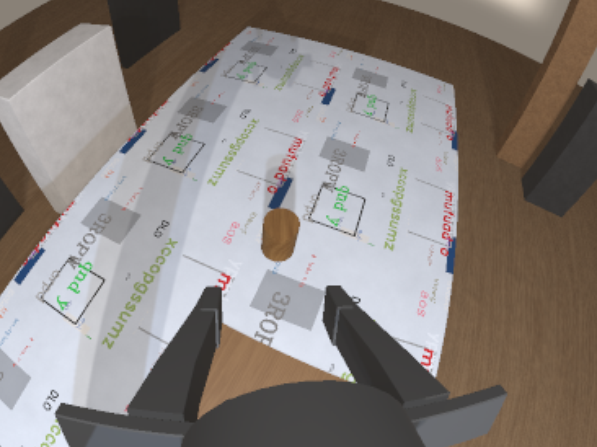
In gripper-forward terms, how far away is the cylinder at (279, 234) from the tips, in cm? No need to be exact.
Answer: about 25 cm
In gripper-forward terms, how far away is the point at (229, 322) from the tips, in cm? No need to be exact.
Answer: about 23 cm
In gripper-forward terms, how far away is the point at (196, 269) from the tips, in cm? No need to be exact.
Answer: about 28 cm
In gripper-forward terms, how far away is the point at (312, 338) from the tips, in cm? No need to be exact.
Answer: about 21 cm
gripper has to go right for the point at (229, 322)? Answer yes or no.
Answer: no
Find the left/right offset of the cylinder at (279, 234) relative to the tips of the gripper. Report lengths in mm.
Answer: 28 mm to the right
